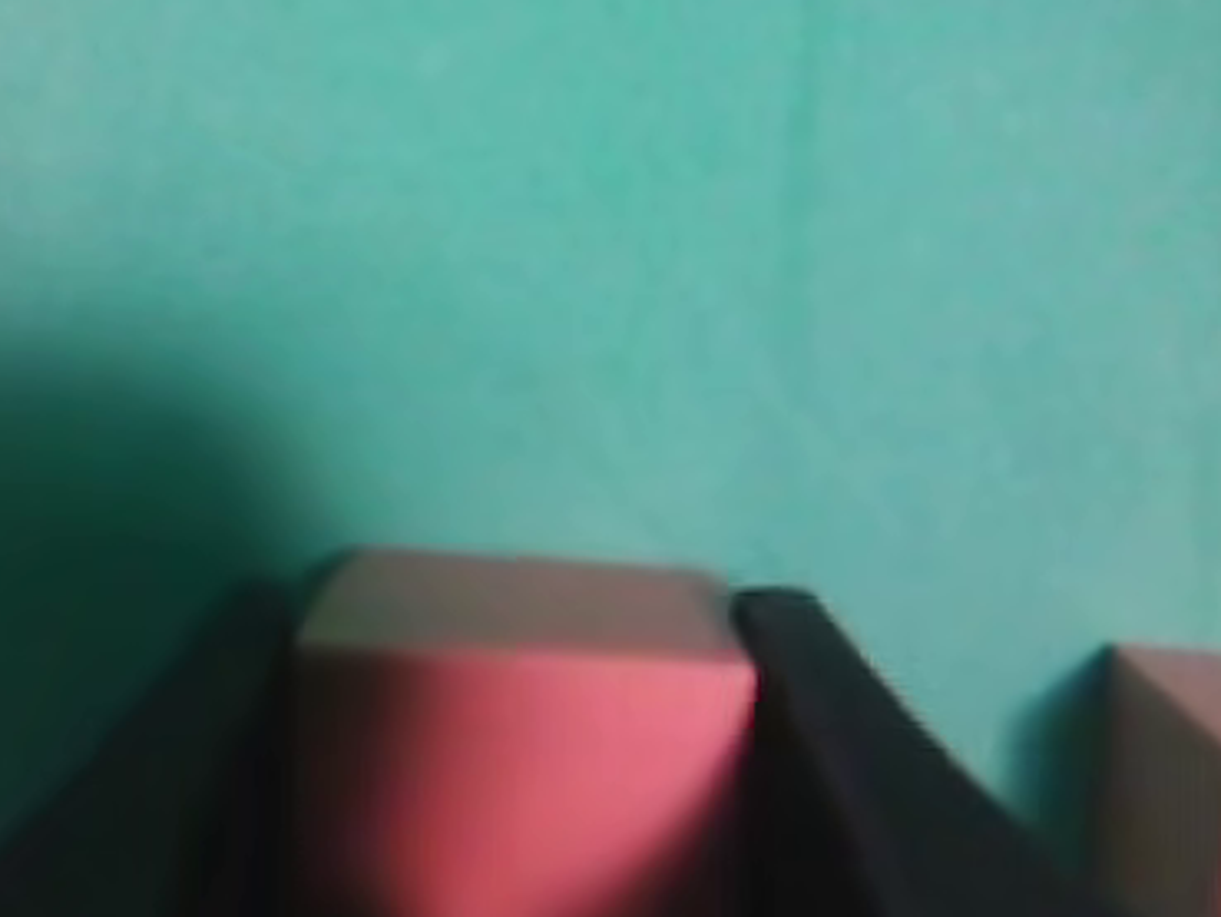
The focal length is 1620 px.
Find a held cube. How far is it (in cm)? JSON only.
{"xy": [517, 812], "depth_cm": 10.0}
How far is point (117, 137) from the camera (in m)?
0.139
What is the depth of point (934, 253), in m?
0.135
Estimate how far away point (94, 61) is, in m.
0.139
